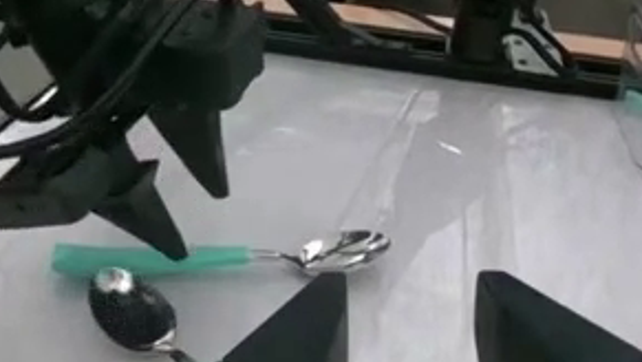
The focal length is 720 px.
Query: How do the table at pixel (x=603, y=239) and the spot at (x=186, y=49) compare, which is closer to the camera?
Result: The spot at (x=186, y=49).
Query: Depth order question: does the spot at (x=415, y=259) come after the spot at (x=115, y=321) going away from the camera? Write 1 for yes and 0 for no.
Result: 1
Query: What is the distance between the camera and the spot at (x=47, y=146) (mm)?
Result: 320 millimetres.
